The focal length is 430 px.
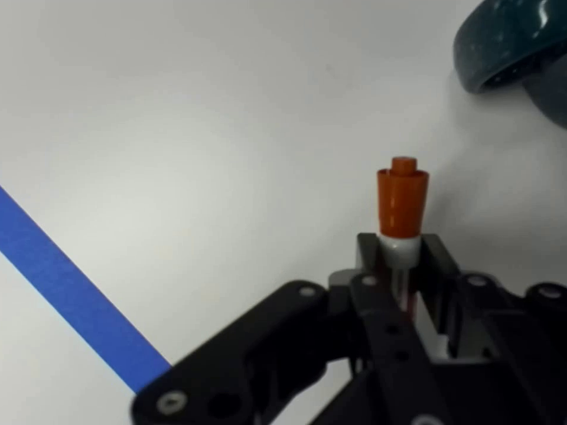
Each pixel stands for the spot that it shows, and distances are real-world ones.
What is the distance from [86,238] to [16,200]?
41 mm

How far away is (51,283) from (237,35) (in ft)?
0.515

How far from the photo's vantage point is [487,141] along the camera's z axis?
203mm

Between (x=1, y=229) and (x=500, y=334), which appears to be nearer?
(x=500, y=334)

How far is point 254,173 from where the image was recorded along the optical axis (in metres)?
0.217

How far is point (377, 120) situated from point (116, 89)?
131mm

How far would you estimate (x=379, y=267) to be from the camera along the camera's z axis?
142mm

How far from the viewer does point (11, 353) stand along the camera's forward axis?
0.771 ft

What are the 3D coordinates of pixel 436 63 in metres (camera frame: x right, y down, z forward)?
(0.074, -0.073, 0.206)

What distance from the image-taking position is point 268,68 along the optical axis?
0.708ft

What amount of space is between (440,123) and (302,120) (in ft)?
0.223

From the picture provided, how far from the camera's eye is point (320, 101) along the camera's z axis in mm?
213

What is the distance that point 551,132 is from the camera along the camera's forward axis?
7.86 inches

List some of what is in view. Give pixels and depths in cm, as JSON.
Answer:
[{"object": "tabletop", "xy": [220, 147], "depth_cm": 21.9}, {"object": "red marker", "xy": [401, 204], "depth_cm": 15.1}]

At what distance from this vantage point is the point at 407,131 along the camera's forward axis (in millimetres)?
208

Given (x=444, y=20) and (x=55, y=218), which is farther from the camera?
(x=55, y=218)

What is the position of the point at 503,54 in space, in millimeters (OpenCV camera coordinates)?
(81, -58, 154)
